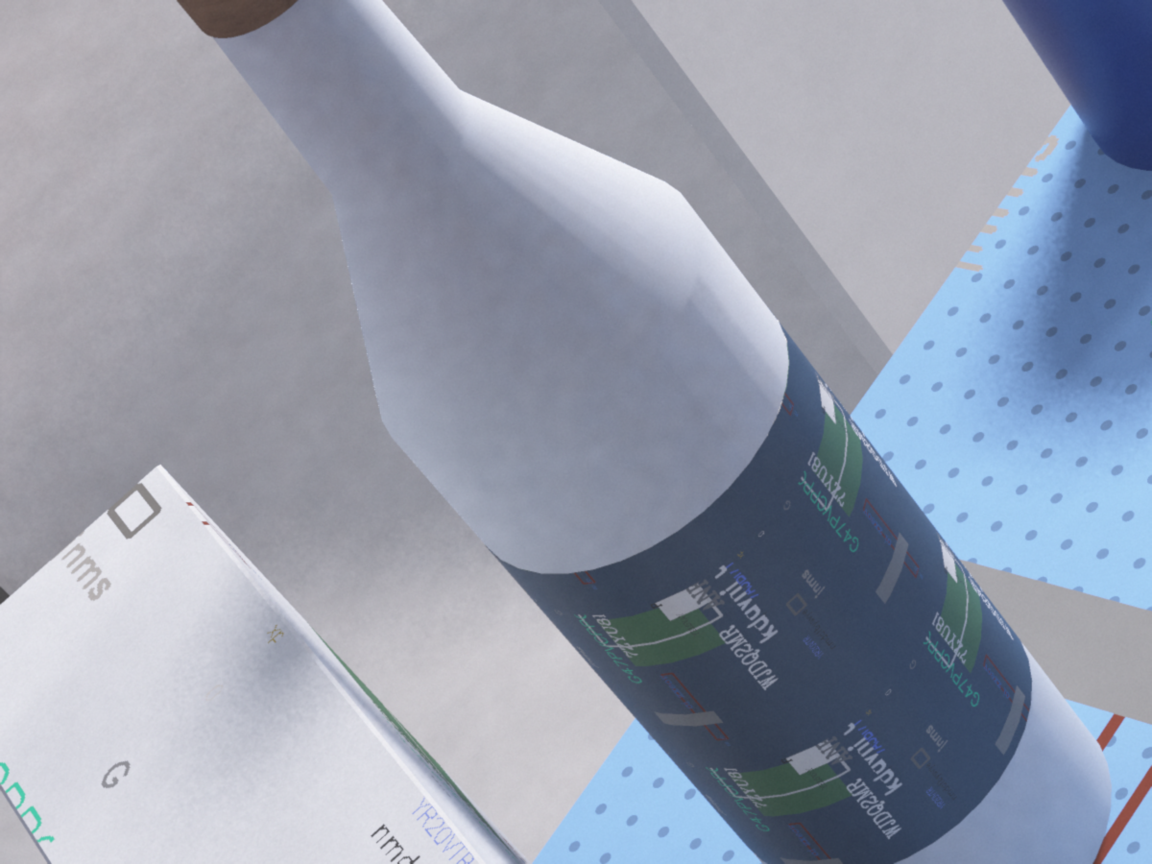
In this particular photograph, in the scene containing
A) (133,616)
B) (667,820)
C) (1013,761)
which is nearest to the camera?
(133,616)

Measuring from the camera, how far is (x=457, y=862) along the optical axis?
0.681 meters

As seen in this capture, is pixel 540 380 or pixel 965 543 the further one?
pixel 965 543

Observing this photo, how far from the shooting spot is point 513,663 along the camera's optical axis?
2.555 m

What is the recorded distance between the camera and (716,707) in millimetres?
839

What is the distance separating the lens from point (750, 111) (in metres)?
2.232

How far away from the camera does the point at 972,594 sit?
0.872 metres

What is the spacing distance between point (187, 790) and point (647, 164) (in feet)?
6.932

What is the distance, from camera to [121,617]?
77.8 centimetres

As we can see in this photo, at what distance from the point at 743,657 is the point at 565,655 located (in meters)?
1.707

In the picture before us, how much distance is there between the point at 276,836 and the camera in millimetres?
711

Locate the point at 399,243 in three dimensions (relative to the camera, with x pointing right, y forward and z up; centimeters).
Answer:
(-3.4, 77.7, 3.6)

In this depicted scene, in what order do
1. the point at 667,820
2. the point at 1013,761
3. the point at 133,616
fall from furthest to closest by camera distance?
the point at 667,820 > the point at 1013,761 > the point at 133,616

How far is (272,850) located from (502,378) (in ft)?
0.387

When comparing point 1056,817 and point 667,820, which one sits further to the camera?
point 667,820

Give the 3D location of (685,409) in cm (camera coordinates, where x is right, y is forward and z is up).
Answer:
(2.2, 79.4, 0.4)

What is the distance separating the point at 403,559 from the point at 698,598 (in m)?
1.874

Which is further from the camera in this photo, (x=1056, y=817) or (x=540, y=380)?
(x=1056, y=817)

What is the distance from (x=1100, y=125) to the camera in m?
1.036

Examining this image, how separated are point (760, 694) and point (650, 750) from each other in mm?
166

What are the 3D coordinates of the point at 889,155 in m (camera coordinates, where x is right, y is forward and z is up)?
(0.178, 2.308, 0.158)

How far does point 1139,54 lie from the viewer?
1007mm

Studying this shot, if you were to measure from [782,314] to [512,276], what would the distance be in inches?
73.51
